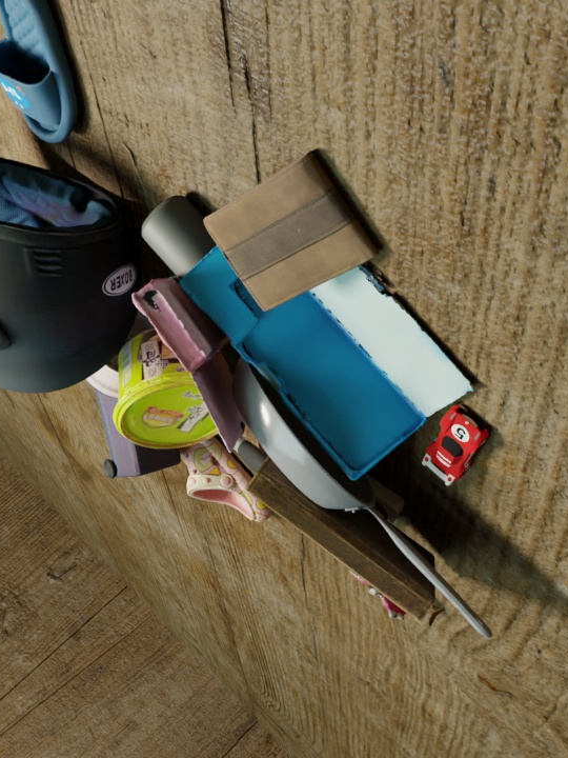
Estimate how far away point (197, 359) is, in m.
0.961
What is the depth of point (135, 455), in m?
1.334
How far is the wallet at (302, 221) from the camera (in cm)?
78.6
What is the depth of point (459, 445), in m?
0.827
